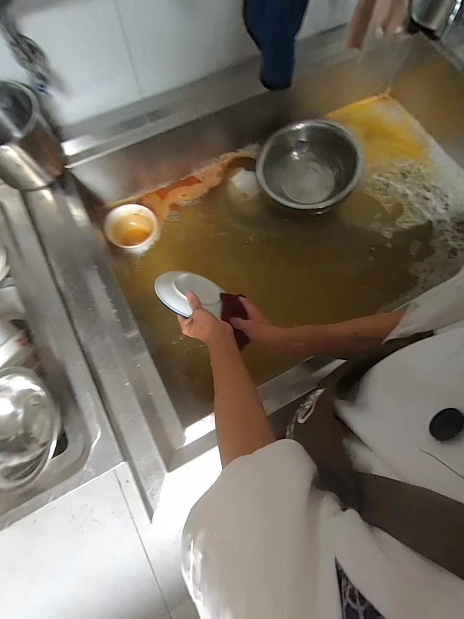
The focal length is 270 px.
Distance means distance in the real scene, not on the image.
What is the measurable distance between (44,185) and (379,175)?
2.576 ft

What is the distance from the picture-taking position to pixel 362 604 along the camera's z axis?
10.4 centimetres

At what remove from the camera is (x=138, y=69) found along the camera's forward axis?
0.629 meters

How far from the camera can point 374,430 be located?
0.636 feet

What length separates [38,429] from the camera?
553mm

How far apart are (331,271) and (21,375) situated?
27.01 inches

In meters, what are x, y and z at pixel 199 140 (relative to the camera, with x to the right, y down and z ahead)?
(-0.082, -0.423, 0.681)

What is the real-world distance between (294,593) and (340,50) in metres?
0.833

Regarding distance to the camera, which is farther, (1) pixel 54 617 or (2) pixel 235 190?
(1) pixel 54 617

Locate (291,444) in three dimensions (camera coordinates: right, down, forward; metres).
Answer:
(0.052, 0.119, 0.240)

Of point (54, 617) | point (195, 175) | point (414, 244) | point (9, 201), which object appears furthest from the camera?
point (54, 617)

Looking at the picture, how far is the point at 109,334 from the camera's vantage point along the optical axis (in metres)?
0.483

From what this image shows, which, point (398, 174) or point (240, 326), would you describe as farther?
point (398, 174)

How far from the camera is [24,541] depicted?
0.992 meters

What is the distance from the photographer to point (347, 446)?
0.665 ft

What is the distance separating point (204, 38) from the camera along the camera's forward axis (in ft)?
1.981

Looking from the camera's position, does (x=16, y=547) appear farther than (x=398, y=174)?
Yes

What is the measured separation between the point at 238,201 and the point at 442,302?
583 mm

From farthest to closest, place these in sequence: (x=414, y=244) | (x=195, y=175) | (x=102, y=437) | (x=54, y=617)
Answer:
(x=54, y=617)
(x=195, y=175)
(x=414, y=244)
(x=102, y=437)

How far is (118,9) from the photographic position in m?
0.512

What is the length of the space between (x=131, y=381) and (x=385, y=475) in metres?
0.396

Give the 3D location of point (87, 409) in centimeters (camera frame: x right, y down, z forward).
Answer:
(-26.1, 18.1, 49.1)

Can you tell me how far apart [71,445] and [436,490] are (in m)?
0.530
